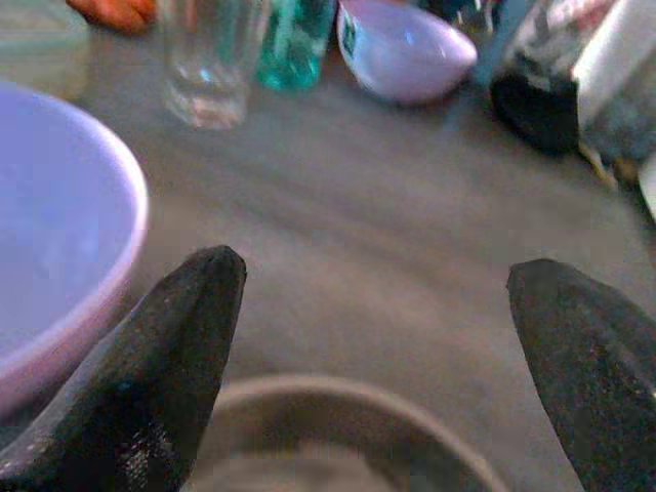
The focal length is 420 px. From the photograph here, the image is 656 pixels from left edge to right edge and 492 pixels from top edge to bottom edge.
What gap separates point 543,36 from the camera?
1.418 ft

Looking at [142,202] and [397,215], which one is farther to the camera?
[397,215]

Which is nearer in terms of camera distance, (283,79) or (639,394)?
(639,394)

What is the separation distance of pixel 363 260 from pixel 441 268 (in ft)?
0.164

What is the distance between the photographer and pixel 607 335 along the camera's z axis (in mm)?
66

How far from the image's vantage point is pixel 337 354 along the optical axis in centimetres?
18.6

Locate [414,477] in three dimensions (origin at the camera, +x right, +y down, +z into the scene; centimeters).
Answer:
(2.8, 8.0, 14.0)

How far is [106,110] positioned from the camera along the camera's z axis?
0.253 meters

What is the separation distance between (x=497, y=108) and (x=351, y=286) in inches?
12.71

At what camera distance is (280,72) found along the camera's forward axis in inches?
12.94

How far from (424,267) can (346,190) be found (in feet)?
0.235

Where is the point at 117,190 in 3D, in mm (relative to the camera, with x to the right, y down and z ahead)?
(-76, -17, 149)

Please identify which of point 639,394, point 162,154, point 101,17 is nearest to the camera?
point 639,394

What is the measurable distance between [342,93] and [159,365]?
0.338m

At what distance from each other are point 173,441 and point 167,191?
0.179 metres

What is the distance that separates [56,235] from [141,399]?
14.4 centimetres

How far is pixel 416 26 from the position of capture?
41.2 centimetres

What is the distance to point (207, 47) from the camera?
24.7 centimetres

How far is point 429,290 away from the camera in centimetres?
23.1

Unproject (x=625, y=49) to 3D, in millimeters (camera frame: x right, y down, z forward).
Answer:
(283, -181, 404)

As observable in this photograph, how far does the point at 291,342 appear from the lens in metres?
0.182

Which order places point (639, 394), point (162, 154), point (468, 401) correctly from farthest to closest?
1. point (162, 154)
2. point (468, 401)
3. point (639, 394)

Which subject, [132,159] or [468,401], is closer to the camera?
[132,159]
